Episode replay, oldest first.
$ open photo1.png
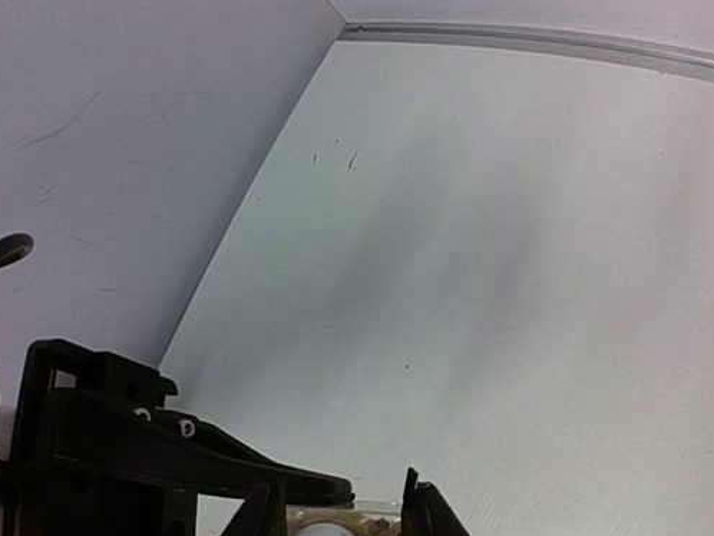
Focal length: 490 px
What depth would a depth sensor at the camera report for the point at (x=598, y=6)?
Approximately 43.4 cm.
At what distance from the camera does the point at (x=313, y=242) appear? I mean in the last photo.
Approximately 57.3 cm.
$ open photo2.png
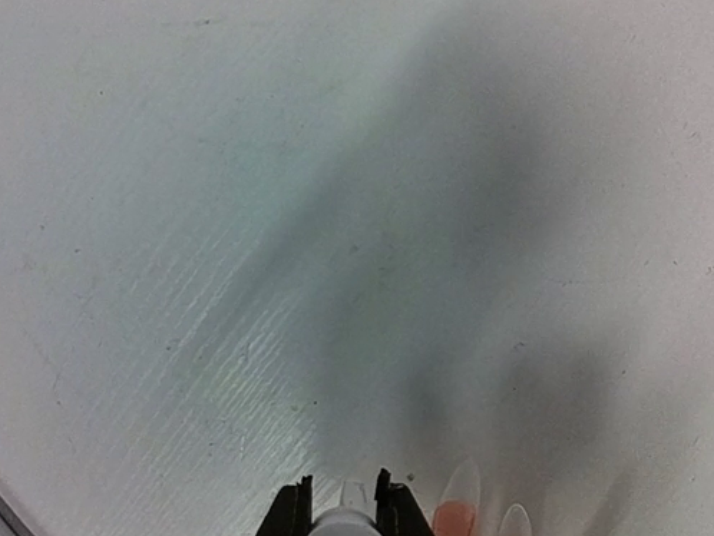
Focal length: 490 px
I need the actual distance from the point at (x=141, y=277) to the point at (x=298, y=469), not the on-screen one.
Approximately 8.1 cm.
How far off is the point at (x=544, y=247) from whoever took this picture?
Approximately 13.8 cm.
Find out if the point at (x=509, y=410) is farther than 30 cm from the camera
Nope.
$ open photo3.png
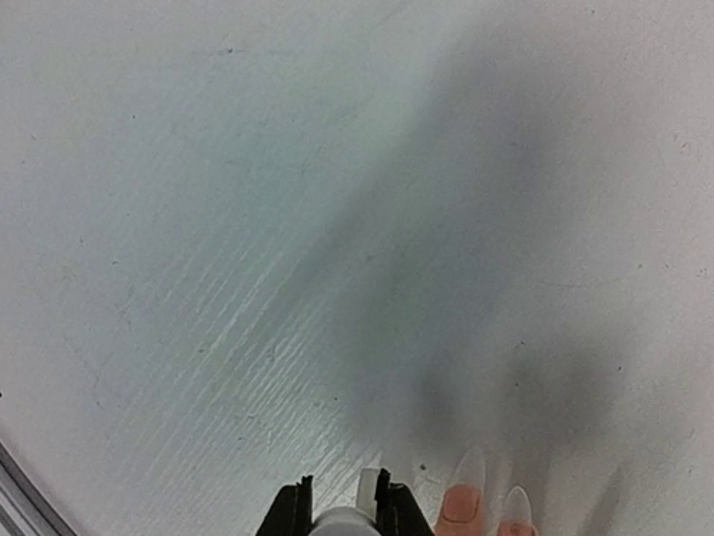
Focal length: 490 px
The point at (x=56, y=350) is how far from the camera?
Approximately 18.2 cm.
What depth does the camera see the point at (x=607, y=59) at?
Approximately 15.0 cm.
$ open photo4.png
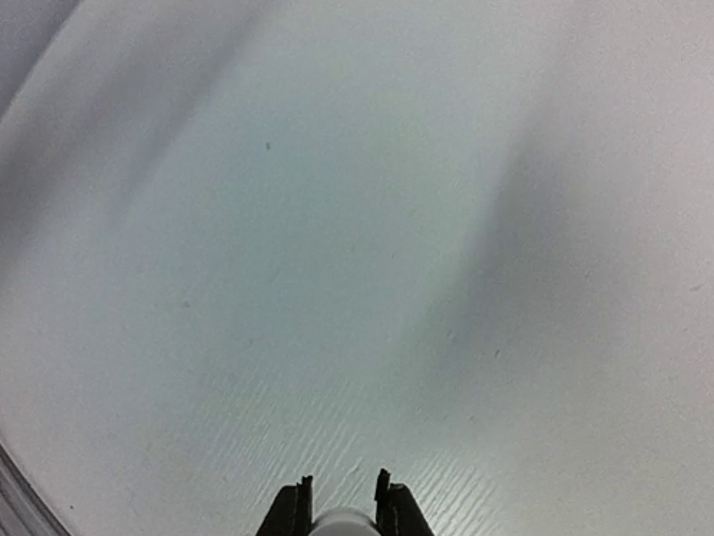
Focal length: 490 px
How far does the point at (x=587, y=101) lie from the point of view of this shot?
Approximately 27.0 cm.
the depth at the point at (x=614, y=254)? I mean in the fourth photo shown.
Approximately 24.8 cm.
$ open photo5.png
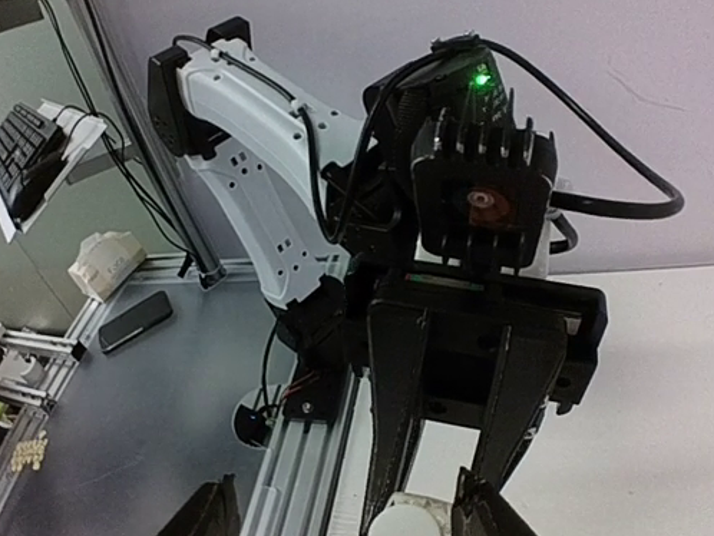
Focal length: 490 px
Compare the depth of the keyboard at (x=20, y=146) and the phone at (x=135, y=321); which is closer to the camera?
The keyboard.
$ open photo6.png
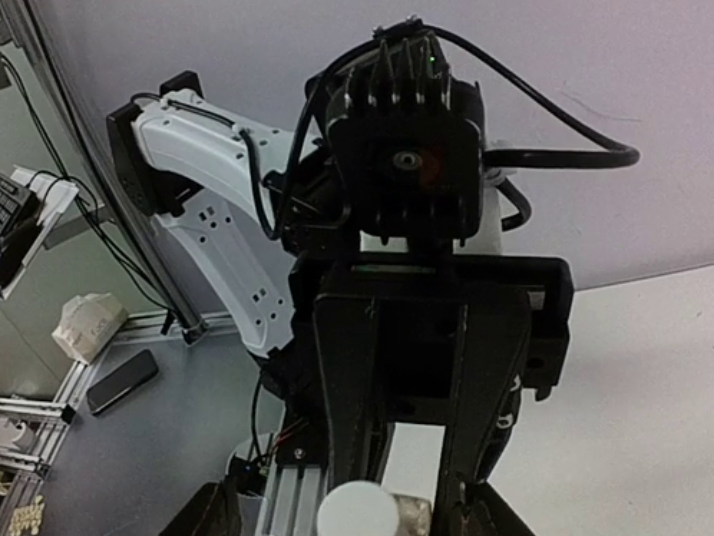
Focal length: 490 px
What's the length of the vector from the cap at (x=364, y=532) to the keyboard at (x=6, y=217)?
Approximately 74.5 cm.
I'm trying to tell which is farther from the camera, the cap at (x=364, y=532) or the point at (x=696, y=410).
The point at (x=696, y=410).
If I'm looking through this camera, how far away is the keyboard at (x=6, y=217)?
Approximately 60.2 cm.
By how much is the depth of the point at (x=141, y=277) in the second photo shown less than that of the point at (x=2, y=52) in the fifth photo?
80.9 cm.
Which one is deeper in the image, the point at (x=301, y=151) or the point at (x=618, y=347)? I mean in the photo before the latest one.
The point at (x=618, y=347).
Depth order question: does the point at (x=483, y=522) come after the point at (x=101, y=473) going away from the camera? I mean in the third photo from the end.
Nope.
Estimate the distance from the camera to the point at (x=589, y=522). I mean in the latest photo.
Approximately 43.7 cm.
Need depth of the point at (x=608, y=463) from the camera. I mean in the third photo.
Approximately 14.5 cm.
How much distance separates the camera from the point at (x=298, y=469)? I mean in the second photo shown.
Approximately 14.6 cm.
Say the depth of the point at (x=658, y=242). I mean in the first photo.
Approximately 36.7 cm.
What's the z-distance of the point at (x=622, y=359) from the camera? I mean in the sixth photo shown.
Approximately 57.9 cm.
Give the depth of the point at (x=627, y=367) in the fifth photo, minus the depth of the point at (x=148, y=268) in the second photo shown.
40.0 cm.
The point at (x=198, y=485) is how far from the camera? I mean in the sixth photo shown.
Approximately 59.7 cm.
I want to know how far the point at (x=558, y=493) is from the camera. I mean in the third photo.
Approximately 14.7 cm.
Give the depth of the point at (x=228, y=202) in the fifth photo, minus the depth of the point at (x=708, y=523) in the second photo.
34.4 cm.
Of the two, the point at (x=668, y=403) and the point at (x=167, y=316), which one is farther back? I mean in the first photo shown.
The point at (x=167, y=316).
